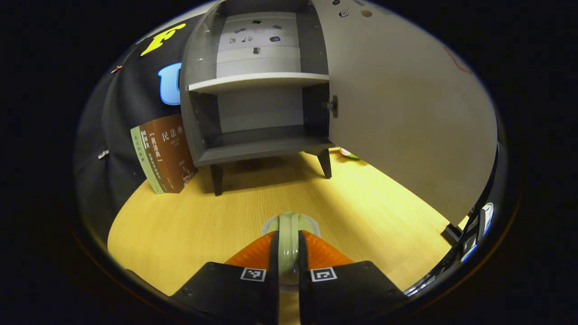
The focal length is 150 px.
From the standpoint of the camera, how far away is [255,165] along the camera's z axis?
20.66 inches

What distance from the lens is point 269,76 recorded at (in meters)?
0.268

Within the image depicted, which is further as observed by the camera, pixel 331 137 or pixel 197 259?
pixel 331 137

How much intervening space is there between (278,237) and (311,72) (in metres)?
0.534

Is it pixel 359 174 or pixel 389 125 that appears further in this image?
pixel 359 174

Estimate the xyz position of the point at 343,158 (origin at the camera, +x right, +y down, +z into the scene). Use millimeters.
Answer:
(227, -30, 561)

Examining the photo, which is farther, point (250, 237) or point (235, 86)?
point (235, 86)

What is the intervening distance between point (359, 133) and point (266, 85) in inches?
14.14

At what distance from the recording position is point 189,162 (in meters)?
0.464

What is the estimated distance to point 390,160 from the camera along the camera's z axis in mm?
188

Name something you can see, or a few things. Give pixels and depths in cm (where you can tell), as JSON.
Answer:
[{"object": "counter", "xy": [361, 203], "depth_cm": 32.7}, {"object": "grey cabinet", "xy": [253, 90]}, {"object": "cabinet door", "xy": [406, 113]}]

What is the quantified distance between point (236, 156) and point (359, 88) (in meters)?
0.313

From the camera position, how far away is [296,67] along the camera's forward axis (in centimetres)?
48.6

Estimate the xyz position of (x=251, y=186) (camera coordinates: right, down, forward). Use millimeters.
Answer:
(-108, 73, 414)

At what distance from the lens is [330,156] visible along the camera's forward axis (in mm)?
578

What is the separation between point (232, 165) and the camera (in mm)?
533

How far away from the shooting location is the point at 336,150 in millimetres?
628

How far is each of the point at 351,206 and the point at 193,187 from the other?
0.486 metres
